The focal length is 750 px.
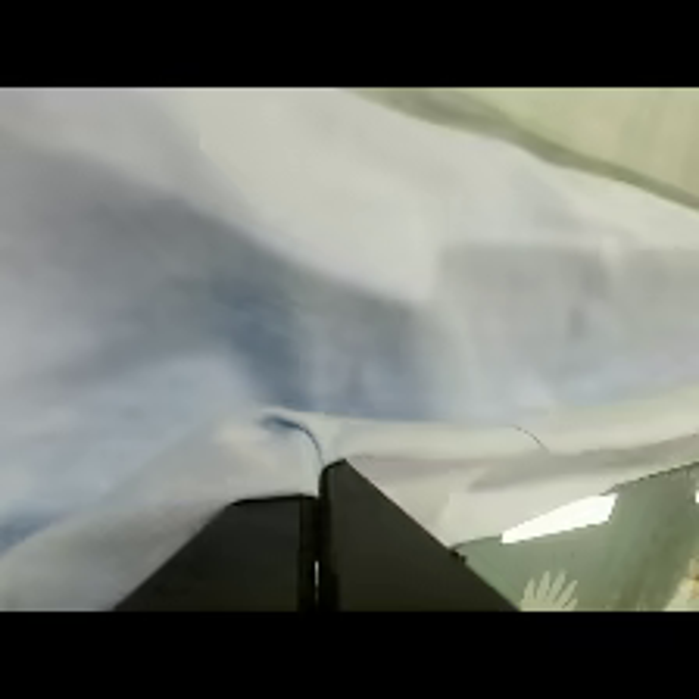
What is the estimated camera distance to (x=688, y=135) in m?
0.401

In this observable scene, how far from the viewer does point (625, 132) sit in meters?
0.362

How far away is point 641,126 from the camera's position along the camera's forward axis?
369mm

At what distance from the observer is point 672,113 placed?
15.20 inches

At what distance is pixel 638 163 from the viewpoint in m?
0.377
